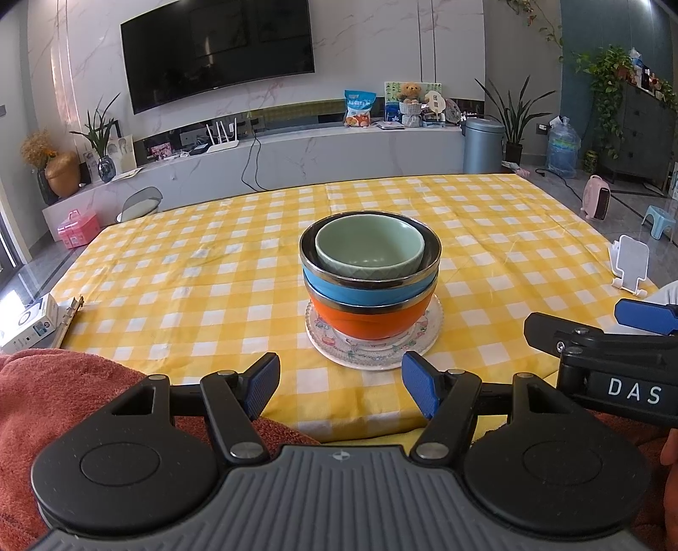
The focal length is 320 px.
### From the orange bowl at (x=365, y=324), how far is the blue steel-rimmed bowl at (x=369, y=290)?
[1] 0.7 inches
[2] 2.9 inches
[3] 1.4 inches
3

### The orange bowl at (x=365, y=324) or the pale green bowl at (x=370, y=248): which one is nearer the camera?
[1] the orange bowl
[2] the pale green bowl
1

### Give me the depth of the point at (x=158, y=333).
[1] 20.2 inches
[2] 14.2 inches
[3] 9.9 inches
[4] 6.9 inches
2

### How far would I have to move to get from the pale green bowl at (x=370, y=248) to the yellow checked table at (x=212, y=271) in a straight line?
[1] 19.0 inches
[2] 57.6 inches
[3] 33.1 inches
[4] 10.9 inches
4

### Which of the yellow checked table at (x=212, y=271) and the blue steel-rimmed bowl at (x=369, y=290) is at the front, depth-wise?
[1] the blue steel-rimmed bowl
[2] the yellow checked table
1

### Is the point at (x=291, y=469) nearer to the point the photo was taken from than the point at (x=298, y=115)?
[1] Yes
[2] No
1

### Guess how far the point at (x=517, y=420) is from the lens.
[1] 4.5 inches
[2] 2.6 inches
2

